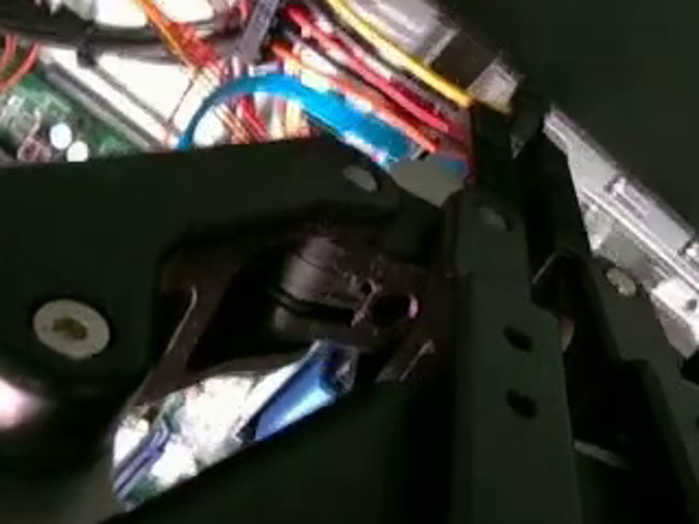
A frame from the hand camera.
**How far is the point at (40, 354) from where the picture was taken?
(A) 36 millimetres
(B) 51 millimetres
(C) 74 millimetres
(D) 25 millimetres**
C

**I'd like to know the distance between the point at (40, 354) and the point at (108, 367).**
5 millimetres

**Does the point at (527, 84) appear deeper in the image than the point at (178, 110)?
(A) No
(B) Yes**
A

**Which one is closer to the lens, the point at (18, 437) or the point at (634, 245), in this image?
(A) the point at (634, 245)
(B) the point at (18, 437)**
B

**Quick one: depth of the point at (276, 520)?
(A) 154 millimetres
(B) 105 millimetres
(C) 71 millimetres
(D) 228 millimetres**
C

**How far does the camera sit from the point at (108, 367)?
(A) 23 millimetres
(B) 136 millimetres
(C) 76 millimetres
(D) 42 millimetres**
C

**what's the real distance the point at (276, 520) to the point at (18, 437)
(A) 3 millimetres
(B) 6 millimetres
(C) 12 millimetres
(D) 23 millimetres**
D

